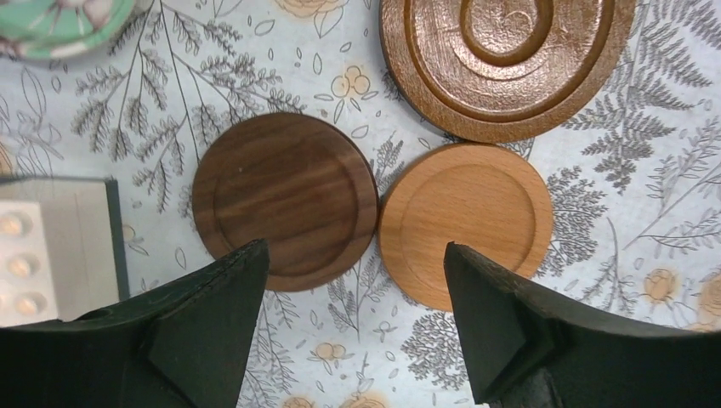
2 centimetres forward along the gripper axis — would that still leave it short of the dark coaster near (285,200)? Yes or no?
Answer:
Yes
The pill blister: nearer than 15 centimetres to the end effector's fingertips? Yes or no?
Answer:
Yes
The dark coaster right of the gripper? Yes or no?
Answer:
No
